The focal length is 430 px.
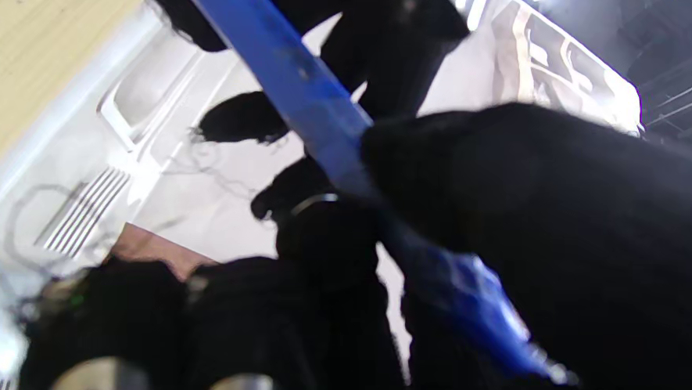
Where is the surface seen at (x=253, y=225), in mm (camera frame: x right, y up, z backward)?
(-121, -39, -574)

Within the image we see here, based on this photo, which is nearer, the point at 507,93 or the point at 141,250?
the point at 141,250

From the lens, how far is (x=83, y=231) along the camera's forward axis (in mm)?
473

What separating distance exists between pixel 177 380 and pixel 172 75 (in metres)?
0.601

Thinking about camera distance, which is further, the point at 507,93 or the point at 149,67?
the point at 507,93

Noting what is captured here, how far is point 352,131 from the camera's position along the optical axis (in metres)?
0.101

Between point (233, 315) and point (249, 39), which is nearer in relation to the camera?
point (233, 315)

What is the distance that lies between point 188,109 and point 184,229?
16.9 cm

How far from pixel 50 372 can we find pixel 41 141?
498mm

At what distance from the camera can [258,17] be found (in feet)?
0.357

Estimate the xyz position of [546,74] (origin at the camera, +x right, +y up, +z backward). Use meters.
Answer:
(0.463, 0.279, -0.952)

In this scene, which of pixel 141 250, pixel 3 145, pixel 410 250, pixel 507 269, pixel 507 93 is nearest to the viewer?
pixel 507 269

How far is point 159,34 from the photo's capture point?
0.608 meters

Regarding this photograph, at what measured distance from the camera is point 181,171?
55.9 cm

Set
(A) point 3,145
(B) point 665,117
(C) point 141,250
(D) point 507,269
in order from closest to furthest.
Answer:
(D) point 507,269 → (A) point 3,145 → (C) point 141,250 → (B) point 665,117

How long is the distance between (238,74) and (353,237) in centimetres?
60.0

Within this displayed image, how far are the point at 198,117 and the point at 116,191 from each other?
14.7cm

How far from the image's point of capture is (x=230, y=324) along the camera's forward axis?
2.94 inches

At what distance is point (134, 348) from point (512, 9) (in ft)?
3.923

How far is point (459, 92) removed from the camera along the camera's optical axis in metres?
0.806

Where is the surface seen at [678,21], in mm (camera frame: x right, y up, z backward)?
(2385, 1241, -2873)

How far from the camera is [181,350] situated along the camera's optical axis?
76 mm

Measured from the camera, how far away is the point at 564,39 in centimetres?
108.4
